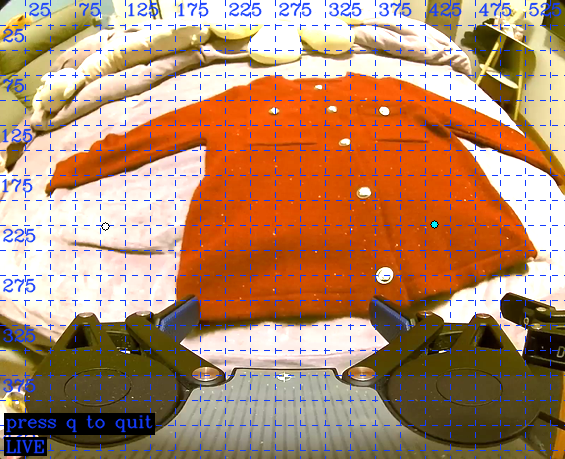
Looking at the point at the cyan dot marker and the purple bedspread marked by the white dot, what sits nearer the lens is the point at the cyan dot marker.
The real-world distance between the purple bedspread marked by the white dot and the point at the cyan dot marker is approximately 47.2 centimetres.
